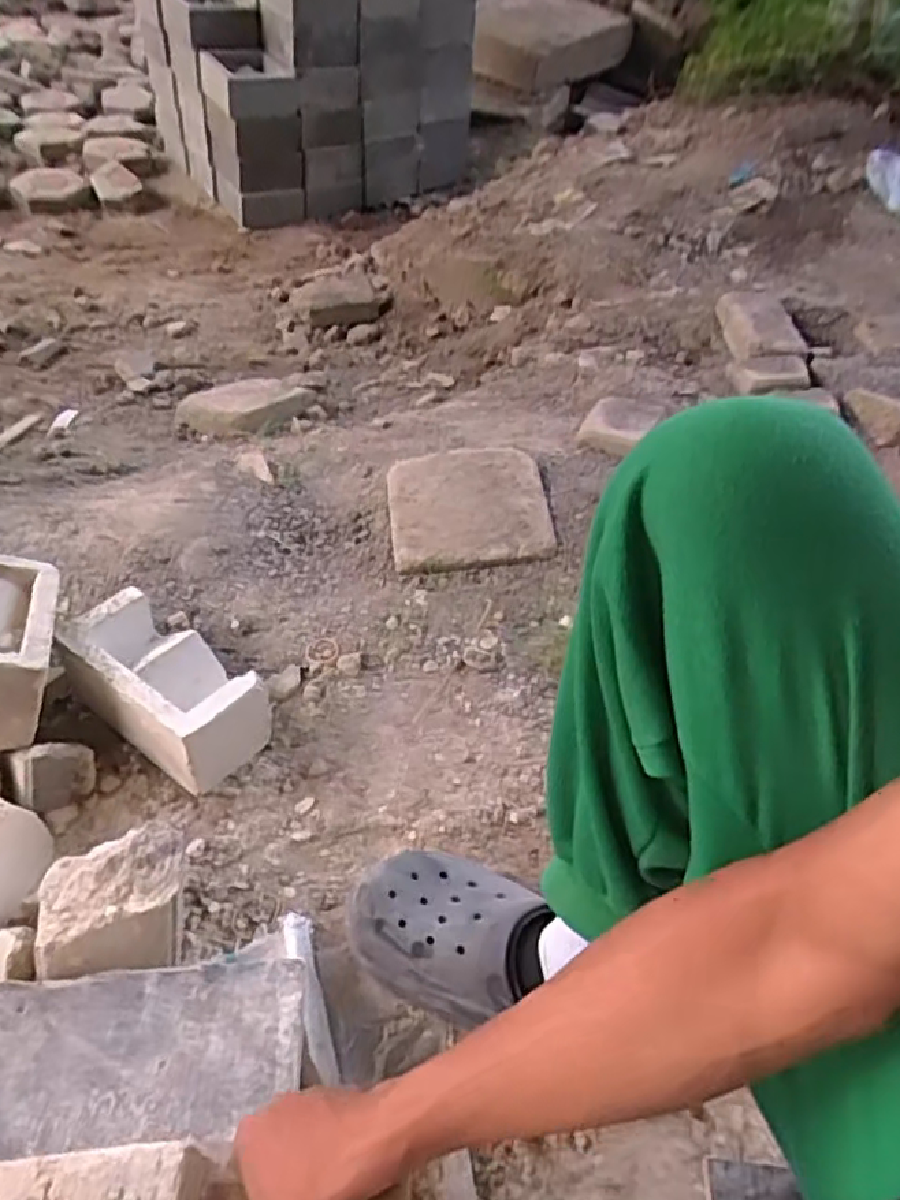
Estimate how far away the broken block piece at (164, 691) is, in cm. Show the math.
Edge pixels: (84, 613), (252, 760)
Real size ≈ 22.7 cm
Size in pixels = √((252 − 84)² + (760 − 613)²) = 223 px
Focal length ≈ 800 px
Distance from the camera = focal length × real size / size in pixels = 800 × 22.7 / 223 = 81.4 cm
